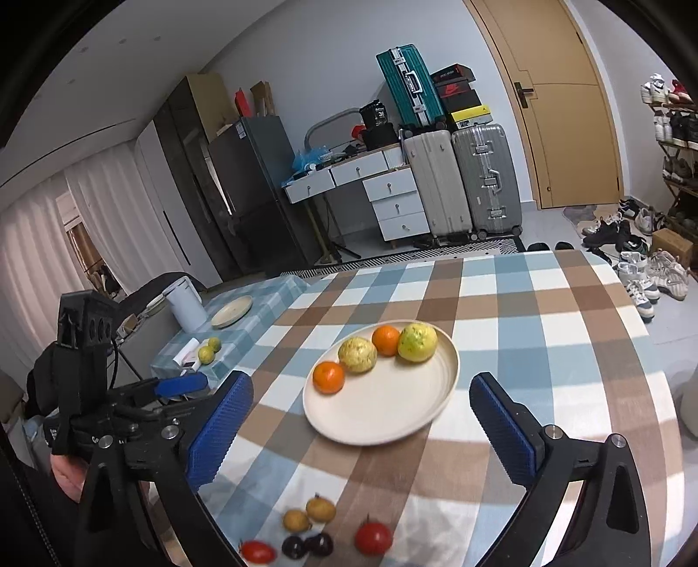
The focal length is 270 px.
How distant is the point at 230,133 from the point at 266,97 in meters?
0.576

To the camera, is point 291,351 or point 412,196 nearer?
point 291,351

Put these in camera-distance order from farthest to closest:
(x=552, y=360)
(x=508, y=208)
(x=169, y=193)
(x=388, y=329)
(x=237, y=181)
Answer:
(x=169, y=193) > (x=237, y=181) > (x=508, y=208) > (x=388, y=329) > (x=552, y=360)

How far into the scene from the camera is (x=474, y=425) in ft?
0.767

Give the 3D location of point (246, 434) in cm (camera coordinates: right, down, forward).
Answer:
(-16.4, 18.8, 32.3)

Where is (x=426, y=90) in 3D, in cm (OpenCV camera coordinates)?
(41.0, -132.7, 124.9)

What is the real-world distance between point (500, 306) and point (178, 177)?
3207 millimetres

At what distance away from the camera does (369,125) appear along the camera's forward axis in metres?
1.515

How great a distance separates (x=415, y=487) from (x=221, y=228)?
2.850m

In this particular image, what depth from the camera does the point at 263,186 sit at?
1.917 metres

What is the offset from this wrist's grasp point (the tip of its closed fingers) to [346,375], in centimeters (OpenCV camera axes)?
(-2.2, 6.5, 23.2)

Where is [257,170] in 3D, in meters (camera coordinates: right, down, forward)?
(-0.835, -1.053, 1.846)

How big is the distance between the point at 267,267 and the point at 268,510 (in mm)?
2450

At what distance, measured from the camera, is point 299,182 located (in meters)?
1.822

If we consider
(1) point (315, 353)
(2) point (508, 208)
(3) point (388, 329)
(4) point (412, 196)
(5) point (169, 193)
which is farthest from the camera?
(5) point (169, 193)

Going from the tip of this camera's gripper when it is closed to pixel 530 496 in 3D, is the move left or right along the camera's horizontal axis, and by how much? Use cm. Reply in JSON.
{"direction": "right", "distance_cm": 4.0}

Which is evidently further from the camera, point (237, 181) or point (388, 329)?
point (237, 181)

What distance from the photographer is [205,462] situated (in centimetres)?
6.4

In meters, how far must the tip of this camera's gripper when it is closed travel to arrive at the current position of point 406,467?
0.161

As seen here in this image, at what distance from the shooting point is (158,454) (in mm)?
53

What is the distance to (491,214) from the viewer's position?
59.56 inches

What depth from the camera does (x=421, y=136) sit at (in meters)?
1.402

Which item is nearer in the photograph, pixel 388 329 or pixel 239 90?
pixel 388 329

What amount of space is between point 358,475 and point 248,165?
2258 mm

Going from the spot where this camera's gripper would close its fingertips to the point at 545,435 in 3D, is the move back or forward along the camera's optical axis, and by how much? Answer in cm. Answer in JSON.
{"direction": "back", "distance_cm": 6.6}

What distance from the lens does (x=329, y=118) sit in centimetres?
184.7

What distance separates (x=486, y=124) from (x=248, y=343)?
1.793 m
